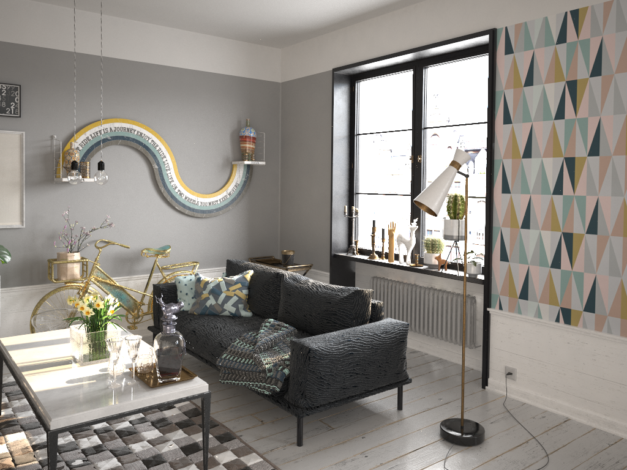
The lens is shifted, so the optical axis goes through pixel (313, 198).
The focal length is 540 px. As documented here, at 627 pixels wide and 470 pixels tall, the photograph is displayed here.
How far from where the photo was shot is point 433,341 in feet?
15.6

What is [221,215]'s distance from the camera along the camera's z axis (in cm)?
570

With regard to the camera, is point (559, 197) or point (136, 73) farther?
point (136, 73)

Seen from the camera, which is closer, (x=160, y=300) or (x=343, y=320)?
(x=160, y=300)

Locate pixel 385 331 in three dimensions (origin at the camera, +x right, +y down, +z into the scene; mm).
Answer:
(455, 848, 3426)

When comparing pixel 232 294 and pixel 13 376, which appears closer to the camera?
pixel 13 376

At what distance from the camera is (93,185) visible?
4.90 m

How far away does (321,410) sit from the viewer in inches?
122

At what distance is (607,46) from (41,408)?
3.62 meters

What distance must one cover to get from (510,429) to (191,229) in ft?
11.3

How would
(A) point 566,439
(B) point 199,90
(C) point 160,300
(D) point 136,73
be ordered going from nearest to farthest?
(C) point 160,300, (A) point 566,439, (D) point 136,73, (B) point 199,90

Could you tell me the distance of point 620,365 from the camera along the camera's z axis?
325 cm

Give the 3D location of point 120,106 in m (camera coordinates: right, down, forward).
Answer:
(-1.79, -0.85, 5.03)

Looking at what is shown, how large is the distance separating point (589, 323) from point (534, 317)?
37cm

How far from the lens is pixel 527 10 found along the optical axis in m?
3.72

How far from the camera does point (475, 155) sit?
40547 mm

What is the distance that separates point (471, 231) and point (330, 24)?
124 feet

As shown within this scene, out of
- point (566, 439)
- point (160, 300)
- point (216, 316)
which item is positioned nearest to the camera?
point (160, 300)

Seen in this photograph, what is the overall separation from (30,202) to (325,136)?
2.75m

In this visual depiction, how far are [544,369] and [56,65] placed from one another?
455 centimetres

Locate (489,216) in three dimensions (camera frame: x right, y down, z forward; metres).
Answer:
(1.28, 0.14, 3.94)

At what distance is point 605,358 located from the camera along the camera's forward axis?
10.9ft

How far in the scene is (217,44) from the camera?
5.61m
